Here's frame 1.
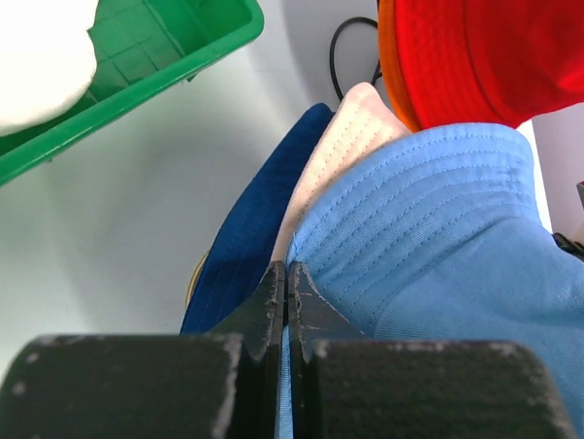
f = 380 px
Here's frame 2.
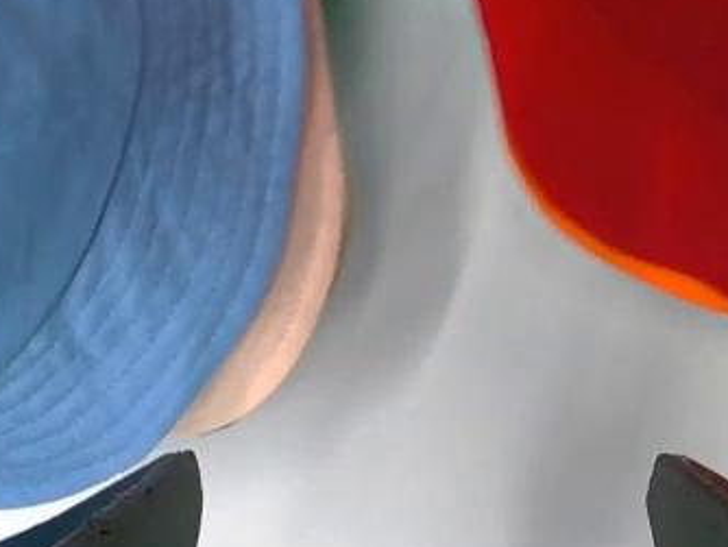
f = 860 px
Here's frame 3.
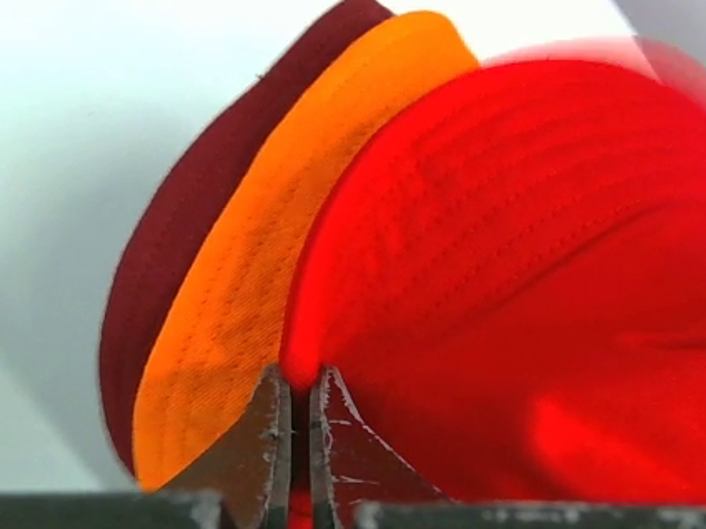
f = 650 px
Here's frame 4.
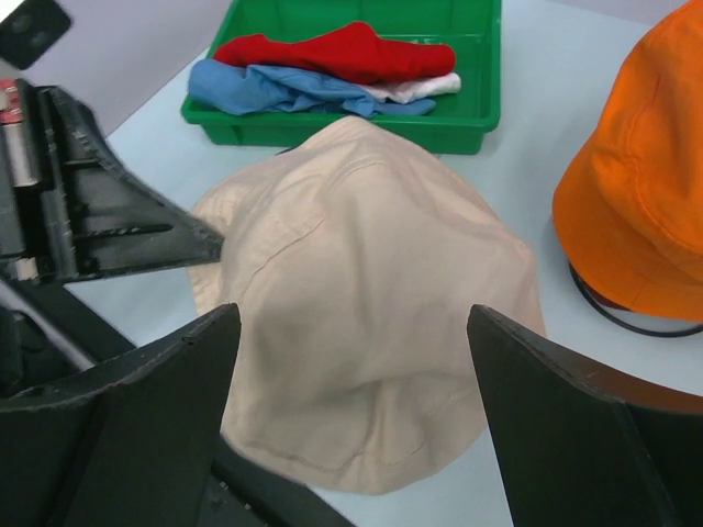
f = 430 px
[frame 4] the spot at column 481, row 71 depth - 55.2 cm
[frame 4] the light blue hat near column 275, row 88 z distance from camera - 46.6 cm
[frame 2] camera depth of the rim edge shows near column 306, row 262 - 25.5 cm
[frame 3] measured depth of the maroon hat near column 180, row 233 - 15.4 cm
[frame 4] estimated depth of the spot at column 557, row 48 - 57.7 cm
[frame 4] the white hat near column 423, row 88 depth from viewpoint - 53.0 cm
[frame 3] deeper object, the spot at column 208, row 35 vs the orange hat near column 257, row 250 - the spot at column 208, row 35
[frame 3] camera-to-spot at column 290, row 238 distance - 15.3 cm
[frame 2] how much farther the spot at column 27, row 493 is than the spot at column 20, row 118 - 7.6 cm
